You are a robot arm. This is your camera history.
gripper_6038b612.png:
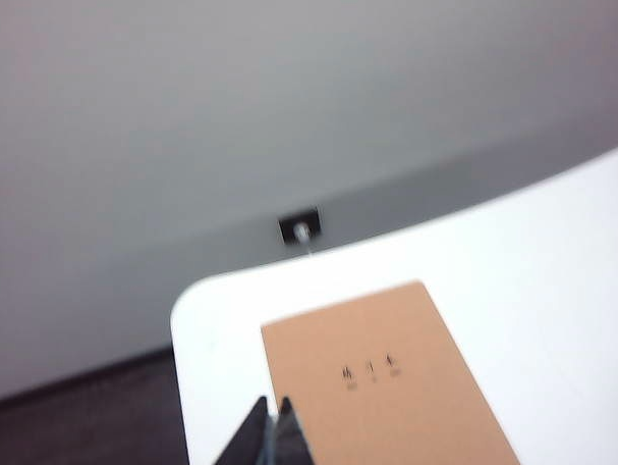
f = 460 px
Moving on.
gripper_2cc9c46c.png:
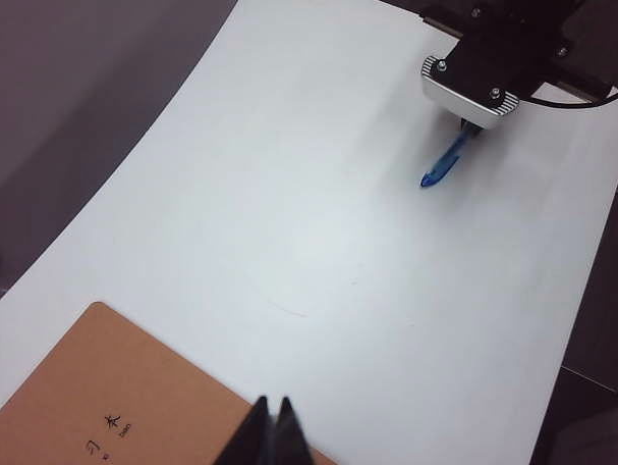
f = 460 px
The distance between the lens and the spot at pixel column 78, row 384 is 375 millimetres.
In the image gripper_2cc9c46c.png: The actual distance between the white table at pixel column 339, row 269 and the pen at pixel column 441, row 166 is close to 140 millimetres.
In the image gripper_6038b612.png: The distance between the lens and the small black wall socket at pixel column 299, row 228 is 1008 millimetres.
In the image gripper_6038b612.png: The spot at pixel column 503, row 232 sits 532 millimetres from the camera.
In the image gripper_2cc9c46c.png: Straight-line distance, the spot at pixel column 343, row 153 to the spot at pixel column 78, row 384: 309 millimetres.
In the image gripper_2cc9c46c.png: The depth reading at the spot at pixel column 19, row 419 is 364 millimetres.
